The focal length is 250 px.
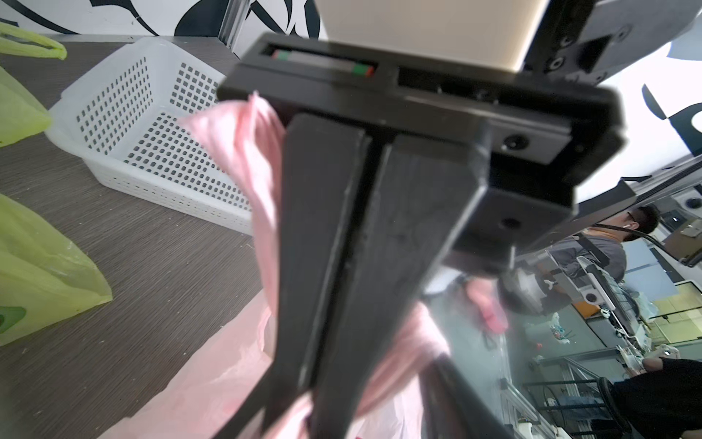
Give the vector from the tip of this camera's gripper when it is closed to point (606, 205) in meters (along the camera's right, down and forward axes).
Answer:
(0.270, -0.057, 0.171)

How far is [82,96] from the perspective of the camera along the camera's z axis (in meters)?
0.29

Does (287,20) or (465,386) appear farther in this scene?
(287,20)

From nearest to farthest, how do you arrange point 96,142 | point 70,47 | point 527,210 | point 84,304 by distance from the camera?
point 527,210, point 84,304, point 96,142, point 70,47

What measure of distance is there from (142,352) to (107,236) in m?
0.15

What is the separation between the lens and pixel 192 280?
36.0cm

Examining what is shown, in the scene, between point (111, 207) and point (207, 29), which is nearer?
point (111, 207)

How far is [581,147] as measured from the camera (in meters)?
0.06

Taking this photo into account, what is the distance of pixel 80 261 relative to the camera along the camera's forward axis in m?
0.26

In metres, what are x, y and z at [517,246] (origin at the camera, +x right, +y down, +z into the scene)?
(0.055, 0.011, 0.084)

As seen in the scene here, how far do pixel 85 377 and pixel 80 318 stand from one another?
0.06 m

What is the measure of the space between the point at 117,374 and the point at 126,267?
4.62 inches

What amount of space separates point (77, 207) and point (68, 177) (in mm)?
45

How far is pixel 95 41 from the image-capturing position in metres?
0.45

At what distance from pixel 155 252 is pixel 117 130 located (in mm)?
180

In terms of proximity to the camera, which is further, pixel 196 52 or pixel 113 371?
pixel 196 52

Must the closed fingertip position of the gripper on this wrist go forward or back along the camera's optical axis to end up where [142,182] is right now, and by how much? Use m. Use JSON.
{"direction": "forward", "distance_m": 0.195}

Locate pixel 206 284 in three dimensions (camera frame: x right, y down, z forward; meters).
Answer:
(-0.228, 0.103, 0.370)

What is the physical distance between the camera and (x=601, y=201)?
267mm

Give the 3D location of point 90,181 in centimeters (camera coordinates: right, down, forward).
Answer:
(-37.0, -3.9, 33.9)

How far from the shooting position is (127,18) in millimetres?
499

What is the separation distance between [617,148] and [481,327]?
93.7 centimetres

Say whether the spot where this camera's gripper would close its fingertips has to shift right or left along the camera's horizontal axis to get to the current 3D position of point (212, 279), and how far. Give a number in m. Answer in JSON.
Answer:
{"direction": "left", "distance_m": 0.224}

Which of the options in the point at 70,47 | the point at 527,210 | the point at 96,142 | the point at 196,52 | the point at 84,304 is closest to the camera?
the point at 527,210

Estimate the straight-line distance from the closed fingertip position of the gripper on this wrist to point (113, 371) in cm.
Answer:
34.2

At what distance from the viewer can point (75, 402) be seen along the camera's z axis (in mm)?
246

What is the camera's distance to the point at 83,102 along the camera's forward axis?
289mm
